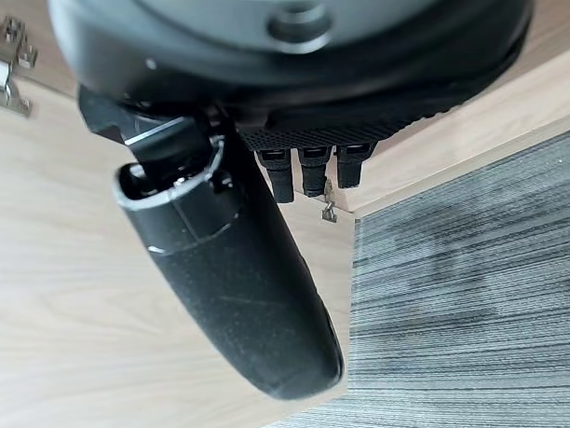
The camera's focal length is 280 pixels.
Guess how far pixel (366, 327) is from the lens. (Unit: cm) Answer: Its depth is about 67.7 centimeters.
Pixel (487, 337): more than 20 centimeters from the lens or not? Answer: yep
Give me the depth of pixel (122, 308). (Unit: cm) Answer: 34.3 centimeters.
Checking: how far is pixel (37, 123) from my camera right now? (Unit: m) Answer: Approximately 0.305 meters.
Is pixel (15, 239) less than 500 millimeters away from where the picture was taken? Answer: yep
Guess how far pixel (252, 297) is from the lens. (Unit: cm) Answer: Somewhere near 6.7 centimeters.
